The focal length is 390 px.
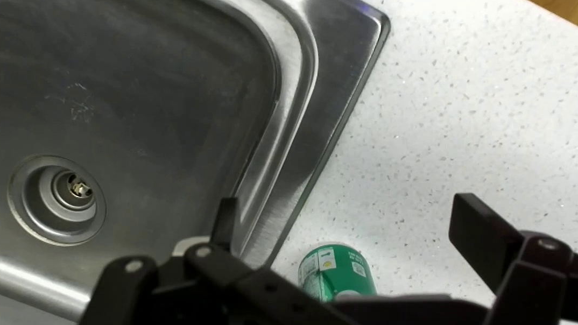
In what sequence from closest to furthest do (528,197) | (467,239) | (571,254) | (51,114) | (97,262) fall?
(571,254), (467,239), (528,197), (51,114), (97,262)

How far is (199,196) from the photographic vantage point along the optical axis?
42.8cm

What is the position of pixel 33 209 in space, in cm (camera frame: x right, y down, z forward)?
(-29.9, 5.5, 44.7)

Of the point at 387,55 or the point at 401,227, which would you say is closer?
the point at 387,55

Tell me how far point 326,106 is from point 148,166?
236 millimetres

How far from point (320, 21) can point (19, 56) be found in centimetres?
31.2

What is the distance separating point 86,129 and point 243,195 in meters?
0.225

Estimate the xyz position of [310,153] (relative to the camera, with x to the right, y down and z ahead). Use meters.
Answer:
(0.015, -0.007, 0.279)

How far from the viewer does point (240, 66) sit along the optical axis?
1.254 feet

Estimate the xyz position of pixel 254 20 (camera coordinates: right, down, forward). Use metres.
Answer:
(-0.024, -0.095, 0.266)

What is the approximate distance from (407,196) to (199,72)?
0.226m

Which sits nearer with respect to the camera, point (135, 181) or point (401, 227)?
point (401, 227)

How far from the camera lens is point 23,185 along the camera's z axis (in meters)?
0.435

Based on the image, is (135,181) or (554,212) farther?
(135,181)

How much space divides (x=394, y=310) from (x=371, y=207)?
22.4 cm

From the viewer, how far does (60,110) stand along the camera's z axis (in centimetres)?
40.0

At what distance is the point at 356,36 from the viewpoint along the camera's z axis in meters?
0.260

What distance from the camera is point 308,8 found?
259mm

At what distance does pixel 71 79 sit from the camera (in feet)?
1.277

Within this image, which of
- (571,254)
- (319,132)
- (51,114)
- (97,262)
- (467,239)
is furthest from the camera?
(97,262)

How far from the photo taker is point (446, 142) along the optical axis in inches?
11.77

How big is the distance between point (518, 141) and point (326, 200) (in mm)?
147

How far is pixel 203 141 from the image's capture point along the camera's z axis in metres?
0.409
